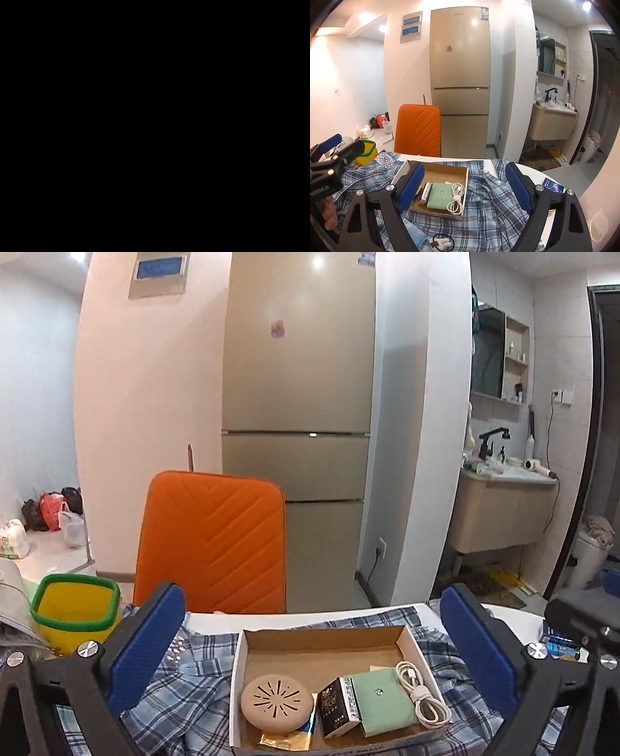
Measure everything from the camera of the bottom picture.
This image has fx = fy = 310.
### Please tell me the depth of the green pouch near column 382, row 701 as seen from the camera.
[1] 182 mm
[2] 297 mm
2

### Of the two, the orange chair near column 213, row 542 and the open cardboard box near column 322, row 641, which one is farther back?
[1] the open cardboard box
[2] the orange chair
2

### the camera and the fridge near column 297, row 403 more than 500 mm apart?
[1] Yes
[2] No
1

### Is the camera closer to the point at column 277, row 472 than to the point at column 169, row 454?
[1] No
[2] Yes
2

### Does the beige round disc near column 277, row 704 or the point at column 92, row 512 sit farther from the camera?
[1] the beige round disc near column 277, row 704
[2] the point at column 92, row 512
2

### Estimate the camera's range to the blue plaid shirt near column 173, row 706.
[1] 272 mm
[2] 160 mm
1

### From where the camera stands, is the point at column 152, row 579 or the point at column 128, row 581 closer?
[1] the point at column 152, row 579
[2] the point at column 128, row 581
1

